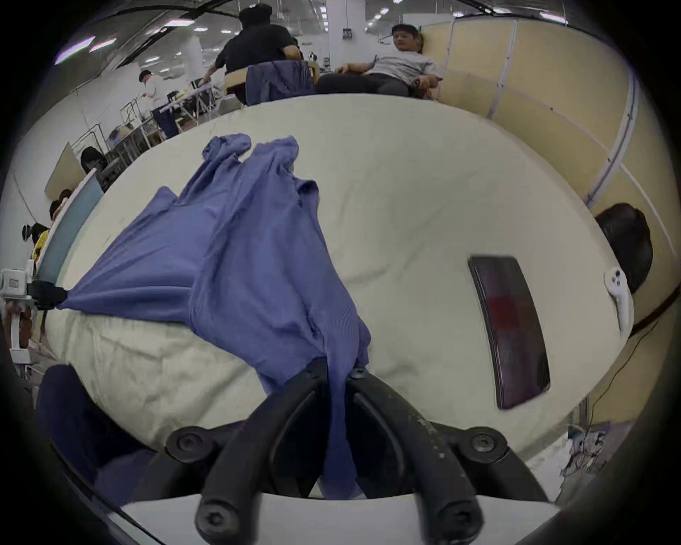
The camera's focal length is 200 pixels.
hey which is further back, the surface at (252, 393) or the surface at (391, 110) surface at (391, 110)
hey which is further back, the surface at (380, 249) or the surface at (455, 309) surface at (380, 249)
Is the surface at (298, 265) less than 10 inches away from where the picture was taken? Reply YES or NO. YES
Tell me how far it is between the surface at (380, 249) and the surface at (252, 393). Answer in inches. Leave out the unit. 7.0
How far is the surface at (222, 279) from where the picture was taken? Answer in inches. Leave out the unit. 6.4
